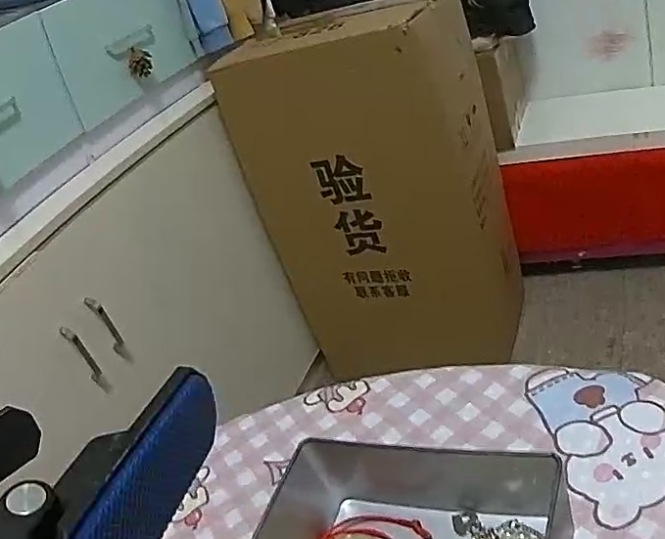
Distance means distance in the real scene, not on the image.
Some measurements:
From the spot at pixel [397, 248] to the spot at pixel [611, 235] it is 0.6 m.
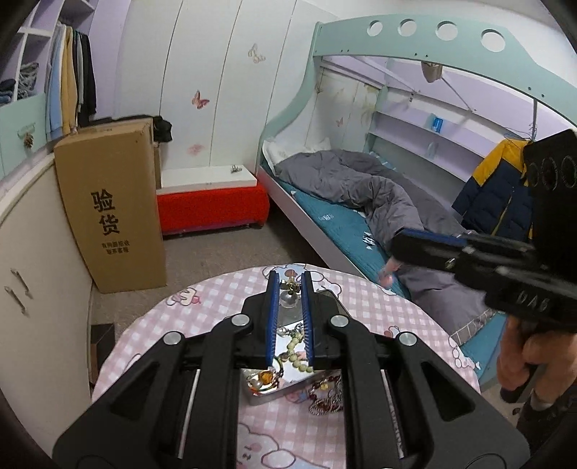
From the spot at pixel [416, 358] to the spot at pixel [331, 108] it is 2.0 m.
